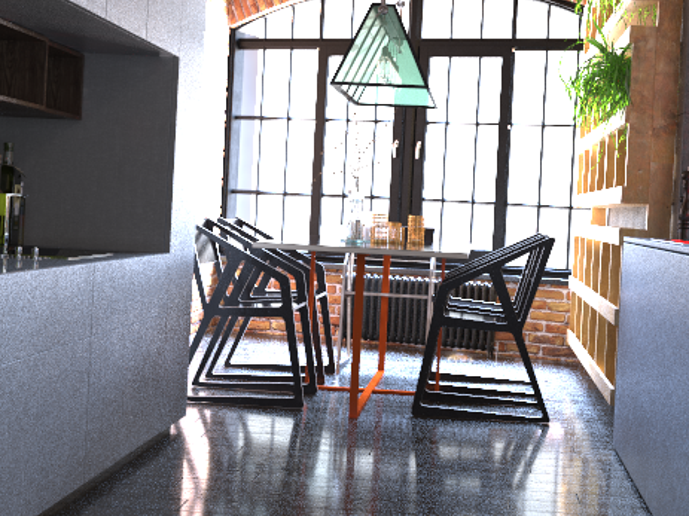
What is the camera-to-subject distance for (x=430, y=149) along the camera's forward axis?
1800 inches

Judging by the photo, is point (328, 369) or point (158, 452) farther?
point (328, 369)

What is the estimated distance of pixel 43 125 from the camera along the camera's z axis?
16.1 ft

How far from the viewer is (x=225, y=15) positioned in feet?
30.0

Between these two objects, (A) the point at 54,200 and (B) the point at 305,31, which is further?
(B) the point at 305,31

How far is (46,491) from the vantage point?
142 inches

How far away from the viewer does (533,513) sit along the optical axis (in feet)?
13.2

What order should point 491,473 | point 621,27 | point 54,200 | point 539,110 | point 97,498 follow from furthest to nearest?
point 539,110
point 621,27
point 54,200
point 491,473
point 97,498

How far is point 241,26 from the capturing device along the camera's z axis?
927 centimetres

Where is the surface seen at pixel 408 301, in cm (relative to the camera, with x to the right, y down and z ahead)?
(41, 28, 852)

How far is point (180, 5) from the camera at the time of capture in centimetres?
481

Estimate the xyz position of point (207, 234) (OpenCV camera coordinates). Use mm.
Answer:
(-607, -107, 5886)

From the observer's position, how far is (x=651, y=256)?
4324 mm

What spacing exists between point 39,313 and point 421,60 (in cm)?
567

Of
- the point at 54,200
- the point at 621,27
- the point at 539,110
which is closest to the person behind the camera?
the point at 54,200

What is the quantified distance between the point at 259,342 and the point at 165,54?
13.1 feet

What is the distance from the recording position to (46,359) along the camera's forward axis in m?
3.55

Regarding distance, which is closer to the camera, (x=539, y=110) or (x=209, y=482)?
(x=209, y=482)

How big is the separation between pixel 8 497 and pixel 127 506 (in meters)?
0.61

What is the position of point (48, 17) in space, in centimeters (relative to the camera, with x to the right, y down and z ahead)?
(-88, -71, 393)

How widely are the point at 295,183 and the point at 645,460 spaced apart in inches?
1640

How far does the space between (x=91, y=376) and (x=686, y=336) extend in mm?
1735

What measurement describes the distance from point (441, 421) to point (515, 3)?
3.76m
